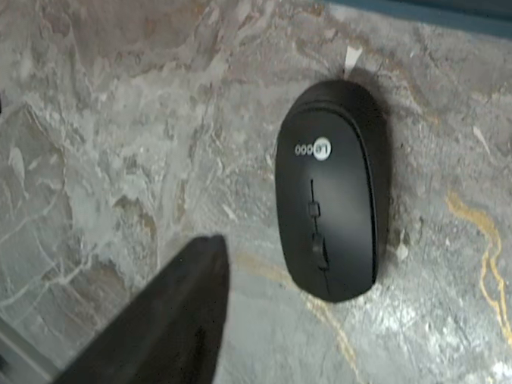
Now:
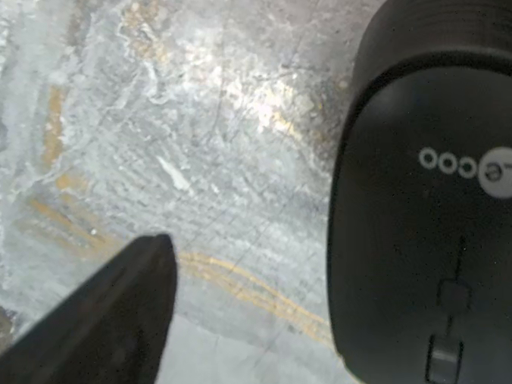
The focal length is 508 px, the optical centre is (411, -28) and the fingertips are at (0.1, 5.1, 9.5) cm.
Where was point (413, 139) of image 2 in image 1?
[292, 144]
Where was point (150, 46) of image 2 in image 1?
[219, 150]
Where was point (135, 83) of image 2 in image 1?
[213, 170]
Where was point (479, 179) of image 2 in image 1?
[314, 153]
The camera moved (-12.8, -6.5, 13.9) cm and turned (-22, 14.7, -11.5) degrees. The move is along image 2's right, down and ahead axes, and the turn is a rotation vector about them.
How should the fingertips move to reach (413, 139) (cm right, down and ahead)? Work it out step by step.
Same point in image 1: (292, 144)
Lens distortion: small
Corrected for the turn = (292, 144) rotated by (22, -14.7, 11.5) degrees = (136, -92)
Shift in x = 136 - 413 = -277 px
Pixels from centre = 136 - 411 = -275 px
Depth = (focal length * move right - pixels from centre * move ahead) / shift = (508 * (-12.8) - (-275) * 13.9) / (-277) = (-6502.4 - (-3822.5)) / (-277) = -2679.9 / (-277) = 9.7 cm
Right of the camera ≈ 0.0 cm
Down from the camera ≈ 3.0 cm
From the fingertips = (right, down, depth) - fingertips = (0.0, 3.0, 9.7) - (0.1, 5.1, 9.5) = (-0.1, -2.1, 0.2) cm
Is that point where the fingertips would close? maybe
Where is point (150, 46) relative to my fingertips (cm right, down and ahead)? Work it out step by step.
Same point in image 1: (219, 150)
Lens distortion: small, but non-square pixels can throw off triangulation
Depth by eye ≈ 13.8 cm
Right of the camera = (x - centre x) * depth / focal length = (150 - 411) * 13.8 / 508 = -7.1 cm
Down from the camera = (y - centre y) * depth / focal length = (46 - (-28)) * 13.8 / 508 = 2.0 cm
From the fingertips = (right, down, depth) - fingertips = (-7.1, 2.0, 13.8) - (0.1, 5.1, 9.5) = (-7.2, -3.1, 4.3) cm
Is that point where the fingertips would close? no
